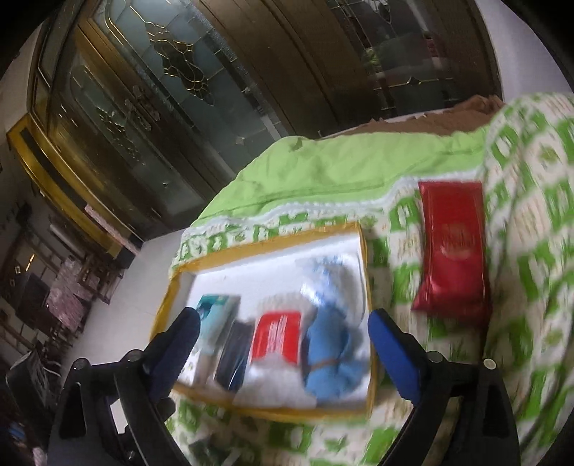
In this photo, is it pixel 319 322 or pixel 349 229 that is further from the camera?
pixel 349 229

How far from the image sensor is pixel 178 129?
1.00 m

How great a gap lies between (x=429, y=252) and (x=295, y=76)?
842 mm

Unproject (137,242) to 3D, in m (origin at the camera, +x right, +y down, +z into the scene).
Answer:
(-1.780, -0.055, 2.269)

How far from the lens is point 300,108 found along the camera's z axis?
791mm

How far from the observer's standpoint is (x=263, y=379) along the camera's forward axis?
0.16m

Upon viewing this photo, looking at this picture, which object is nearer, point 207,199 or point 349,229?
point 349,229

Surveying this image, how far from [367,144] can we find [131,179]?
1.89 m

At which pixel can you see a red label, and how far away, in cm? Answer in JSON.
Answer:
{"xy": [276, 337], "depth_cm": 18.3}

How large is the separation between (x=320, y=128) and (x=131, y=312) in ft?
6.36

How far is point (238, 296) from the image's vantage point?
0.29 metres

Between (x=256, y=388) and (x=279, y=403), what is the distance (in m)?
0.03

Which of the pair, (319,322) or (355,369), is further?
(319,322)

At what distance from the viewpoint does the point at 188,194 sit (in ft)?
4.79

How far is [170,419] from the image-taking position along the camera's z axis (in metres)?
0.21

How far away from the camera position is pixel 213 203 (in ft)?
1.35

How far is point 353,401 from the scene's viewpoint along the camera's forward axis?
5.56 inches

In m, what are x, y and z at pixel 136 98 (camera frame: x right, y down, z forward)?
(-0.849, -0.858, 0.834)
